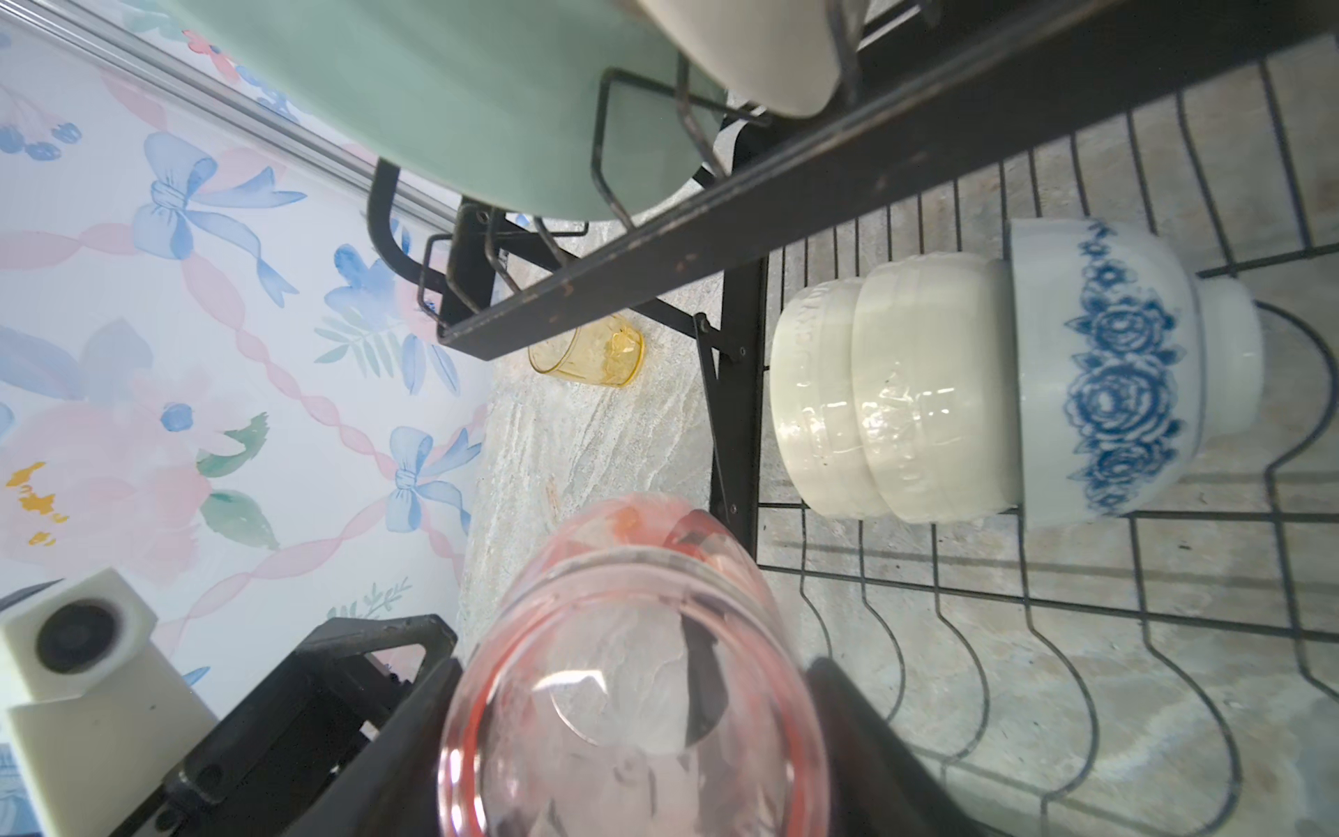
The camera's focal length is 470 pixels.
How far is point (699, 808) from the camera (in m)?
0.07
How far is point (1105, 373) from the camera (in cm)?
13.9
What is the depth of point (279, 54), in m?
0.07
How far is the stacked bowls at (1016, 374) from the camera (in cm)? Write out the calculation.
Actual size ≈ 9.2 cm
Edge pixels: (1013, 226), (1020, 502)
Size in the image = √((1020 − 1013)² + (502 − 226)²) = 276 px
Depth = focal length × actual size / size in the image = 470 × 9.2 / 276 = 15.7 cm
